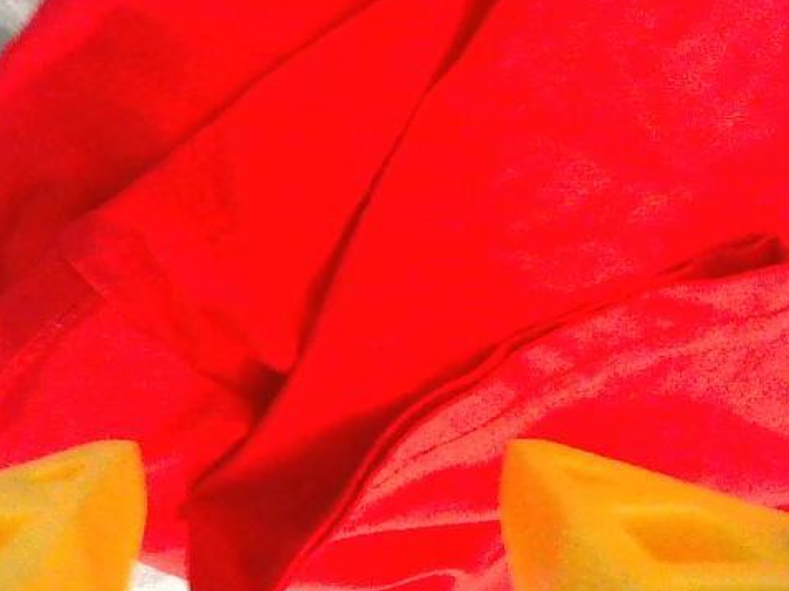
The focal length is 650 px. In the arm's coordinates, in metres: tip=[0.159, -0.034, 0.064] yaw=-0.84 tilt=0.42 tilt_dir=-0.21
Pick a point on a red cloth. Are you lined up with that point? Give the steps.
Red cloth: pixel (404, 153)
Going straight down, the gripper lands at: (258, 382)
Offset right in the image: about 0.035 m
Offset up in the image: about 0.042 m
Image right, in the arm's axes = (cos(yaw), sin(yaw)) = (cos(-0.84), sin(-0.84)) = (0.667, -0.745)
Image up, in the arm's axes = (-sin(yaw), cos(yaw)) = (0.745, 0.667)
Move = offset right * image right + offset up * image up = 0.035 * (0.667, -0.745) + 0.042 * (0.745, 0.667) = (0.055, 0.002) m
Target = tip + move = (0.159, -0.034) + (0.055, 0.002) = (0.214, -0.032) m
Distance to move = sqrt(0.055^2 + 0.002^2) = 0.055 m
Lined up (within 0.02 m)? 0.055 >= 0.02, so no
